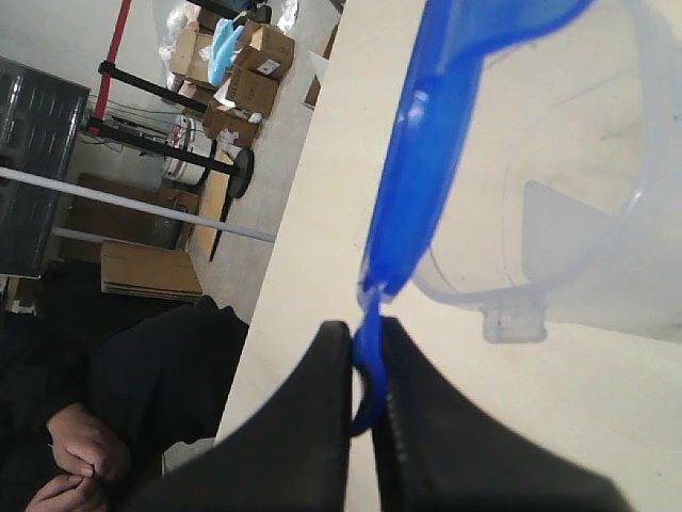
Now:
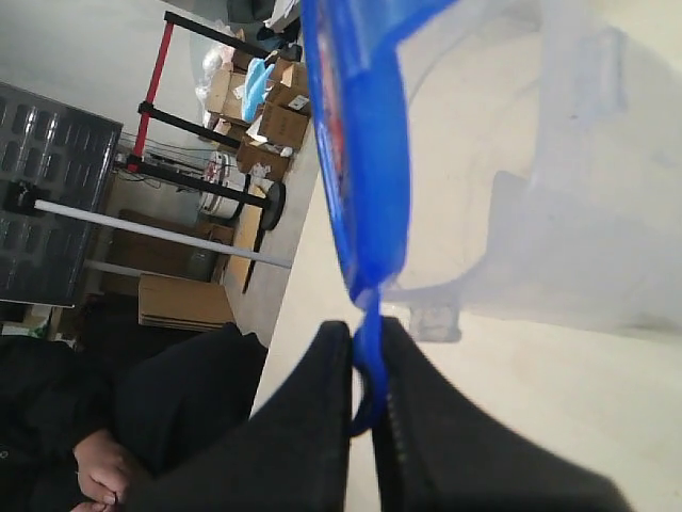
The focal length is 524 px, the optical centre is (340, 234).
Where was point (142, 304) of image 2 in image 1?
[104, 272]
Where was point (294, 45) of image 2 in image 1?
[263, 6]
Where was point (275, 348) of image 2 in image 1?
[256, 325]
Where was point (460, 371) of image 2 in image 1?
[450, 357]
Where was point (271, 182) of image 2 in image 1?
[239, 149]
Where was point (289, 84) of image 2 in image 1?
[258, 48]
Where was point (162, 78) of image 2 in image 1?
[124, 36]
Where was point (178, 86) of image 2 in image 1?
[139, 45]
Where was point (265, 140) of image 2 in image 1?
[233, 105]
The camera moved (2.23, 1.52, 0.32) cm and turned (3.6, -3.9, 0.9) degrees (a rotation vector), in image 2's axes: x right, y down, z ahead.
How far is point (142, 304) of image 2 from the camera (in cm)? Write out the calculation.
Same point in image 1: (104, 272)
Lens distortion: small
Corrected for the turn = (104, 272) rotated by (-3.6, 3.9, -0.9) degrees = (145, 307)
Shift in x = 145 - 142 = 3 px, too small to triangulate
Estimated depth ≈ 302.0 cm
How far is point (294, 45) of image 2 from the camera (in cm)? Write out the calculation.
Same point in image 1: (263, 6)
Lens distortion: small
Corrected for the turn = (263, 6) rotated by (-3.6, 3.9, -0.9) degrees = (297, 47)
Shift in x = 297 - 294 = 3 px, too small to triangulate
Estimated depth ≈ 311.6 cm
